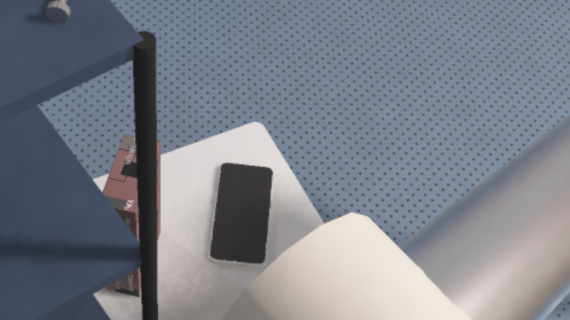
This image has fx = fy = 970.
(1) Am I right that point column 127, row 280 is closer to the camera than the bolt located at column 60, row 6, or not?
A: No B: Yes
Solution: A: No
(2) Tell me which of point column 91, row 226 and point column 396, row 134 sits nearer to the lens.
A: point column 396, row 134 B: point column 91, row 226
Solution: B: point column 91, row 226
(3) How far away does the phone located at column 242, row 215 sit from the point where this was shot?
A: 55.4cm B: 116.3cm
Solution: B: 116.3cm
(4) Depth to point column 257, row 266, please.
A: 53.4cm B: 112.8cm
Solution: B: 112.8cm
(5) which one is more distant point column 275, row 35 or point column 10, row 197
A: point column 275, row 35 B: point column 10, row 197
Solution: A: point column 275, row 35
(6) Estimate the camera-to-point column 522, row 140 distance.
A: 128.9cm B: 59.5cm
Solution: A: 128.9cm
